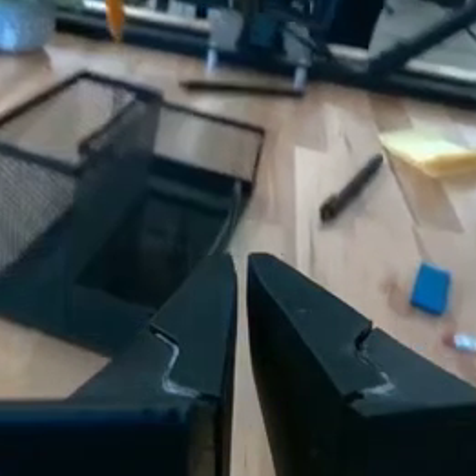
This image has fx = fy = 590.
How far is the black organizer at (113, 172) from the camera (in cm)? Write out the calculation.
True span ≈ 14.0 cm
Edges: (53, 333), (140, 87)
Apparent span = √((140 − 53)² + (333 − 87)²) = 261 px
Depth = focal length × true span / apparent span = 590 × 14.0 / 261 = 31.6 cm
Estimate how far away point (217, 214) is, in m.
0.392
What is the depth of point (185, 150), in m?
0.508
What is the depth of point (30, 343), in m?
0.298
